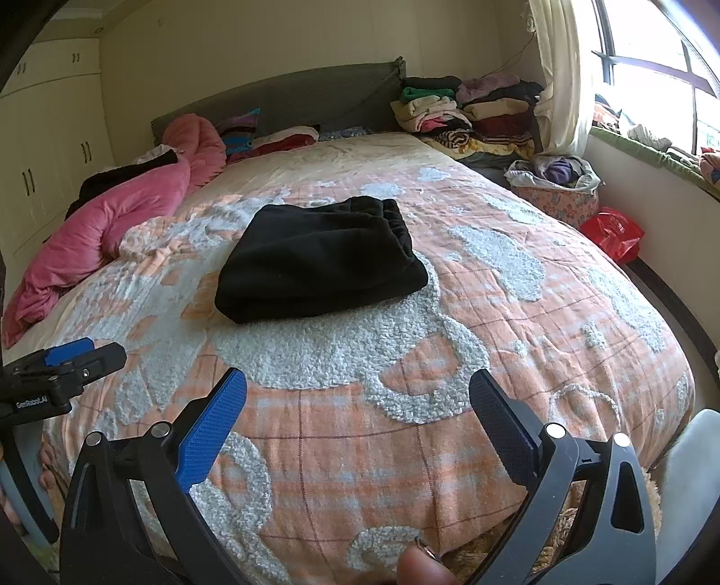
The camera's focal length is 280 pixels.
<question>Along the viewing direction, how far away is the folded black garment at pixel (315, 259)?</question>
<answer>9.5 inches</answer>
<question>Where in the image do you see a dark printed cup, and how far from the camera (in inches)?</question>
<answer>no dark printed cup visible</answer>
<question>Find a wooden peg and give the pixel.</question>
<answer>not visible</answer>
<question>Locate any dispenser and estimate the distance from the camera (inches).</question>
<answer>can't see any dispenser</answer>
<question>At what distance from the camera does the spot at (265, 316) appear?</question>
<answer>10.0 inches</answer>
